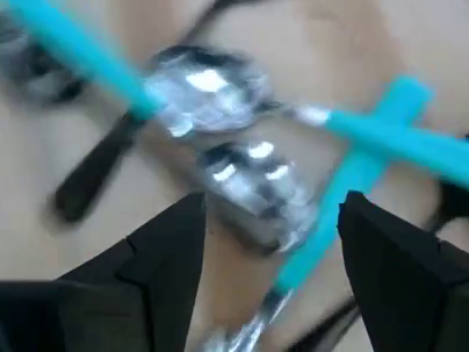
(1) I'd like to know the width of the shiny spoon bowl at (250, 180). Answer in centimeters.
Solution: about 3.9 cm
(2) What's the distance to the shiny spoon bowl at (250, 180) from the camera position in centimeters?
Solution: about 15.9 cm
